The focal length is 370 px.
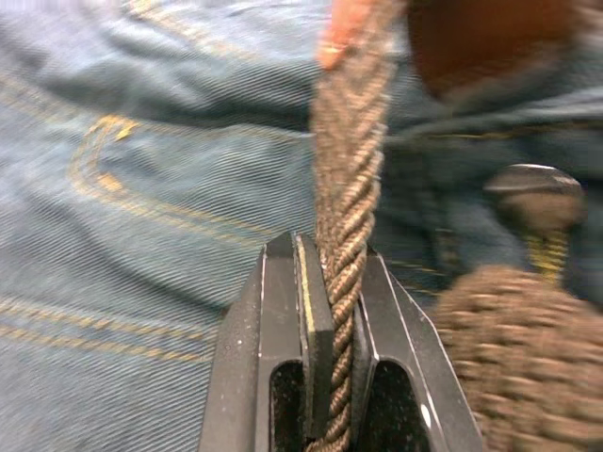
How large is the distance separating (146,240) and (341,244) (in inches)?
2.78

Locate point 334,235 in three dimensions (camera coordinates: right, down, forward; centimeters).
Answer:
(0.6, 0.1, 6.7)

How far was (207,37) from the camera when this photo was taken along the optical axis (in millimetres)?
180

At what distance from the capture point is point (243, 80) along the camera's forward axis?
0.15m

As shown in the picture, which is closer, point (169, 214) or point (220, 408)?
point (220, 408)

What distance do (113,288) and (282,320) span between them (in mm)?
65

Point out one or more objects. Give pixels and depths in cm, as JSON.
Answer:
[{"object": "braided belt", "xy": [350, 180], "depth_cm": 6.5}]

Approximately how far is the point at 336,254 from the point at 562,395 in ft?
0.14

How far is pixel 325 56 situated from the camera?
2.73 inches

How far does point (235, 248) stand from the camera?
110mm

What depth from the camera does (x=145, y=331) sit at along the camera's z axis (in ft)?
0.32

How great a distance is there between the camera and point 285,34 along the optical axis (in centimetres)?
18.1

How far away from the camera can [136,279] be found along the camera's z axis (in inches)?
4.14

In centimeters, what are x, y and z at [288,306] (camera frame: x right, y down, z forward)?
(-0.2, 1.4, 6.4)

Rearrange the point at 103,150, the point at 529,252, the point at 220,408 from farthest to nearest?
the point at 103,150
the point at 529,252
the point at 220,408

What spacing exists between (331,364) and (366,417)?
0.038ft

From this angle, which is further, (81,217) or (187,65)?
(187,65)

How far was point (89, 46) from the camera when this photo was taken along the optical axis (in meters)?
0.17
